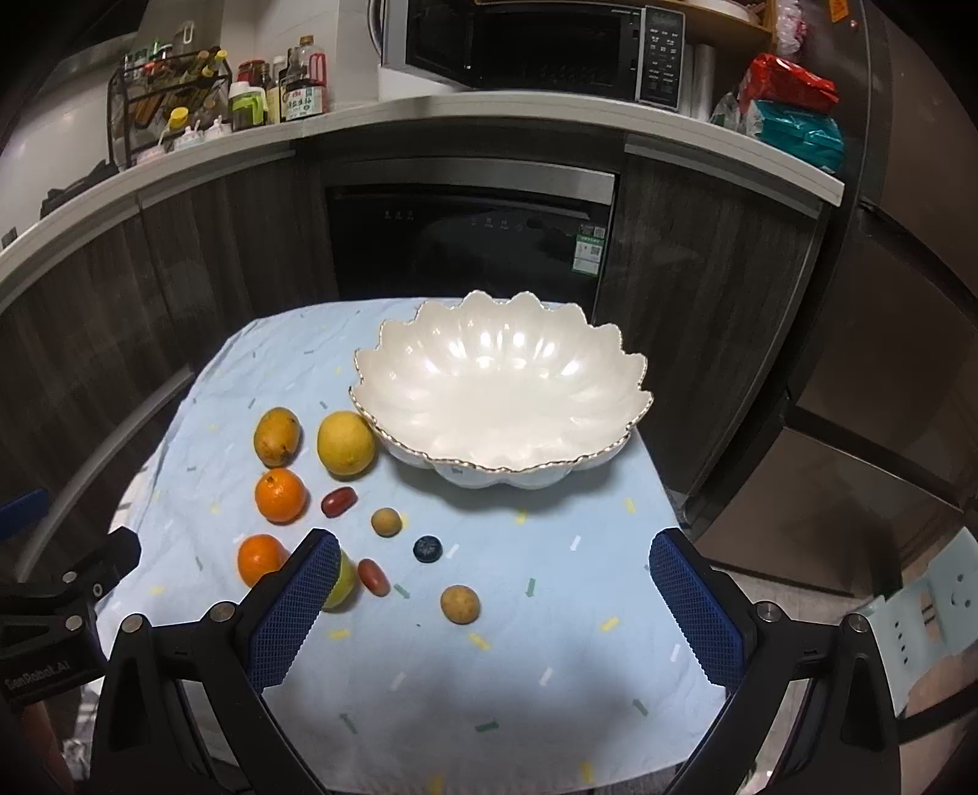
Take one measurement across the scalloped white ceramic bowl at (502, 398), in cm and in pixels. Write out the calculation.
True span: about 27.1 cm
Edges: (351, 386), (651, 393)
Span in the image = sqrt((651 - 351)^2 + (393 - 386)^2) = 300 px
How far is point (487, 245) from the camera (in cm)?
61.2
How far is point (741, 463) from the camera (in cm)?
58.8
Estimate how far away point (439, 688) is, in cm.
19.8
